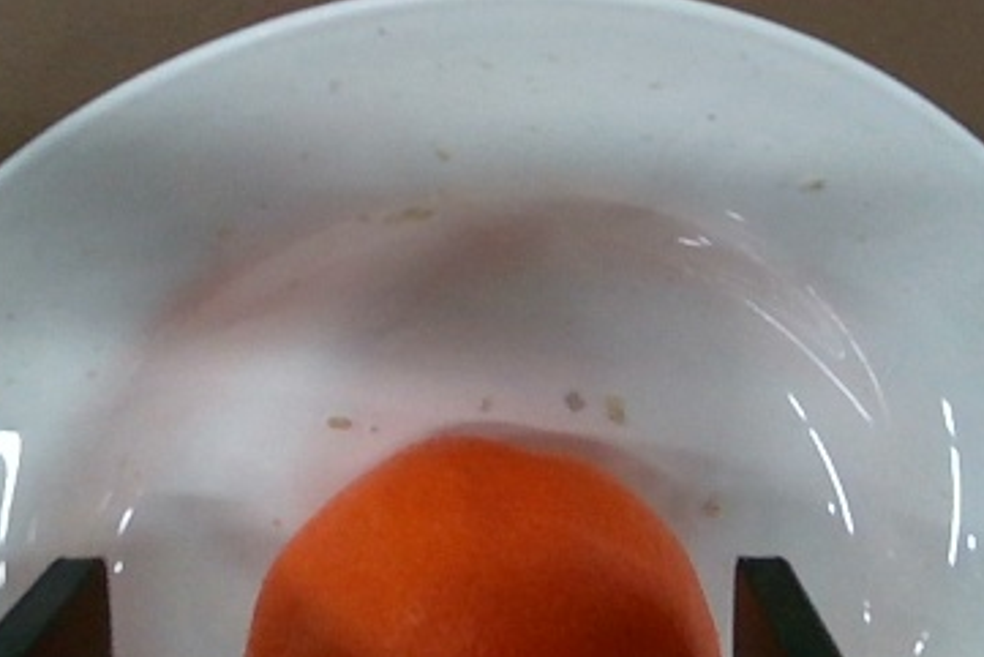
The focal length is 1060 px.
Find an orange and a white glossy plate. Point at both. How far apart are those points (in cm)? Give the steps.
Orange: at (486, 639), depth ≈ 14.1 cm
White glossy plate: at (641, 230), depth ≈ 17.6 cm
Offset across the image ≈ 5.9 cm
Depth offset = 17.6 - 14.1 = 3.5 cm
Straight-line distance = √(offset across the image² + depth offset²) = √(5.9² + 3.5²) = 6.9 cm
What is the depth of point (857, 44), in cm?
18.5
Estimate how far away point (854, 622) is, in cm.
20.0
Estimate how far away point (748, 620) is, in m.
0.14
